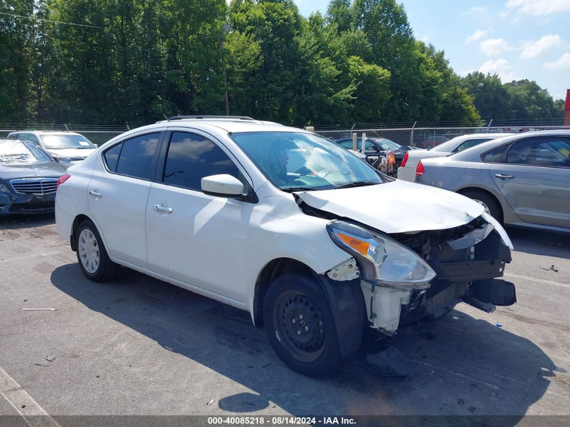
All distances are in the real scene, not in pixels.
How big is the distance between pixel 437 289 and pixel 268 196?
1.39m

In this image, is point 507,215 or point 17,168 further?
point 17,168

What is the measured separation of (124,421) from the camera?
2.88 m

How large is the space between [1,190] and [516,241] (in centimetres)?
893

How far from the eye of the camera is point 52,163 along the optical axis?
10.0 meters

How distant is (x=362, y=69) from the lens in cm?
5053

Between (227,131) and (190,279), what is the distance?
131 centimetres

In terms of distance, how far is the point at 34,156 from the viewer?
10.2m

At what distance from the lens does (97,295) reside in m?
5.07

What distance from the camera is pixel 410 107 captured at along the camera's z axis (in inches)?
2264

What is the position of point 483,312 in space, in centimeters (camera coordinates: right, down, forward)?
(190, 95, 456)

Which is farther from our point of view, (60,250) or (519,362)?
(60,250)

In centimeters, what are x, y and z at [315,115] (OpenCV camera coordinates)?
(286, -922, 4488)

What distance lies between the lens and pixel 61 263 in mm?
6273

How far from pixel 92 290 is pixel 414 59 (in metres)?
61.7

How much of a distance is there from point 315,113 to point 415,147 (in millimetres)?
22919

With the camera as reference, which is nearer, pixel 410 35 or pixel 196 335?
pixel 196 335

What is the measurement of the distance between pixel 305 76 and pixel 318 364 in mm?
43132

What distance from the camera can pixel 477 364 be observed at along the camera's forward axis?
11.7ft

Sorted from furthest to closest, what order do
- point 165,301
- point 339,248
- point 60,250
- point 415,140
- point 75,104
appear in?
1. point 75,104
2. point 415,140
3. point 60,250
4. point 165,301
5. point 339,248

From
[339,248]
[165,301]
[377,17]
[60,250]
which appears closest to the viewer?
[339,248]

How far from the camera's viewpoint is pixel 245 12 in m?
45.4

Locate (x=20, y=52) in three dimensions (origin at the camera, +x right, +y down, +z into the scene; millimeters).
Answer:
(-21372, -12949, 38344)
